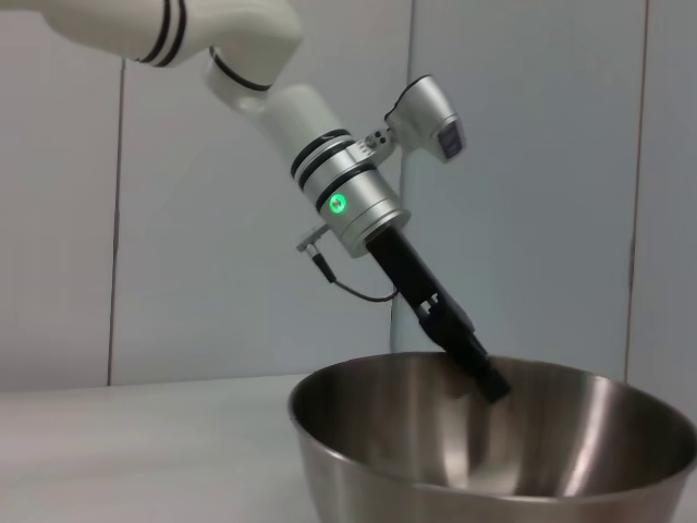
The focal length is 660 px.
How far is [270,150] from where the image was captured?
0.88 metres

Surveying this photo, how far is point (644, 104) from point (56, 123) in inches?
25.06

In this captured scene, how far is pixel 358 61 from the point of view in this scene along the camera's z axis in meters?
0.94

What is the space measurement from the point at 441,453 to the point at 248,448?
191 mm

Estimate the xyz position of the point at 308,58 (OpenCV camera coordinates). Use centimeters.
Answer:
(-6.4, -27.8, 89.8)

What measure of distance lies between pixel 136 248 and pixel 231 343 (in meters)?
0.17

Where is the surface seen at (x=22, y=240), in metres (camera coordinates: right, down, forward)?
(-0.374, -0.026, 0.746)

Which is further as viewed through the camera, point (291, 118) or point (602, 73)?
point (602, 73)

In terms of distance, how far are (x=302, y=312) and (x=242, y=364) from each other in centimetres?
10.8

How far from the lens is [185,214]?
82.9cm

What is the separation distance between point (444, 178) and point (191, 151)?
343 millimetres

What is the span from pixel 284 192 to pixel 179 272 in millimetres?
177

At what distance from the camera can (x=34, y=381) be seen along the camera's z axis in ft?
2.49

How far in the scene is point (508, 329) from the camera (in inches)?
32.47

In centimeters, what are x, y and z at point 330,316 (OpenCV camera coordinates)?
(-3.6, 7.6, 93.8)

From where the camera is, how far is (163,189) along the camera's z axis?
815 mm

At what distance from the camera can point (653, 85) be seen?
0.67 meters

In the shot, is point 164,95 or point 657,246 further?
point 164,95

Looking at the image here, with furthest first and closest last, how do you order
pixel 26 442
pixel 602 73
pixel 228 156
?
pixel 228 156 → pixel 602 73 → pixel 26 442

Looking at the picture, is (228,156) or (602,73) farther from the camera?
(228,156)

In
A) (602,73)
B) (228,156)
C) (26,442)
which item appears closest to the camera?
(26,442)

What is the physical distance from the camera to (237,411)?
0.71 m

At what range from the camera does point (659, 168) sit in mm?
660
